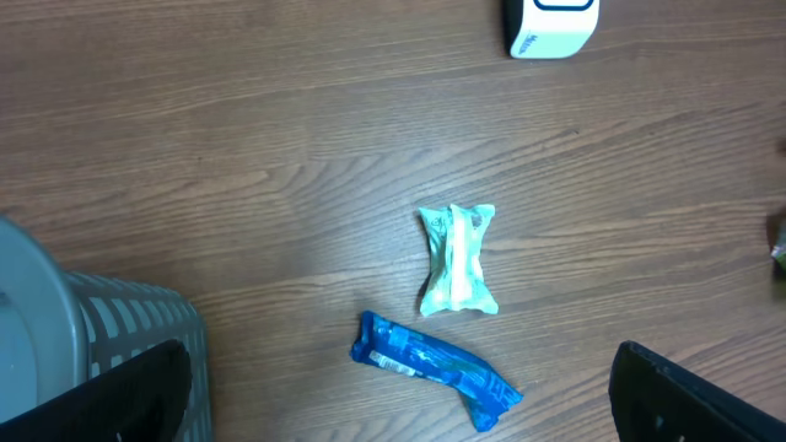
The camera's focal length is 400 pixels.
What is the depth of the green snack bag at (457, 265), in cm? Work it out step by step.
True size: about 10.9 cm
Endpoints: (455, 205), (459, 309)
Size in pixels = sqrt((459 - 455)^2 + (309 - 205)^2) = 104 px
Depth = focal length * true size / size in pixels = 400 * 10.9 / 104 = 41.9 cm
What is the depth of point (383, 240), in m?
0.450
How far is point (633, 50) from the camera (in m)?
0.516
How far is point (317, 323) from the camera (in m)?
0.430
